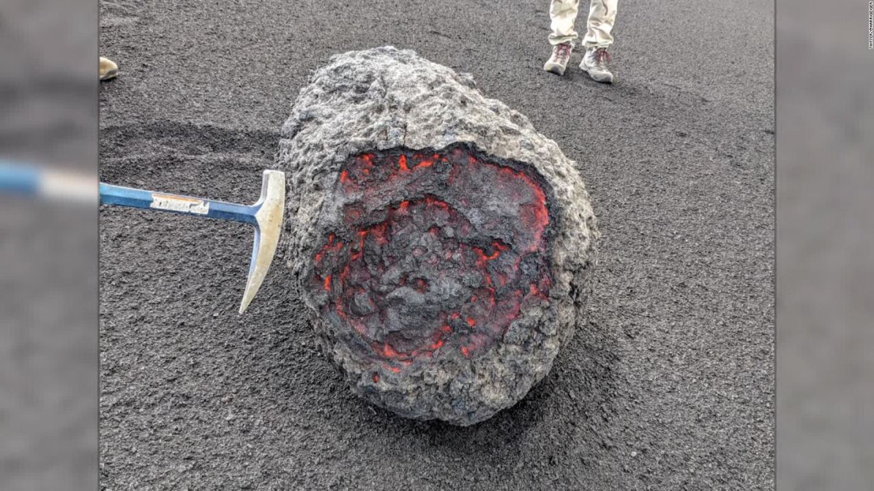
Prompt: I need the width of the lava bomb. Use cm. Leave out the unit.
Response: 45.3

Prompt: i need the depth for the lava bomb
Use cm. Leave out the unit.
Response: 123.0

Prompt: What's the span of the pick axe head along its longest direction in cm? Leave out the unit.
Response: 19.6

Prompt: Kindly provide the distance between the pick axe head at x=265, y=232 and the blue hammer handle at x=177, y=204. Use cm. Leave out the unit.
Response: 17.3

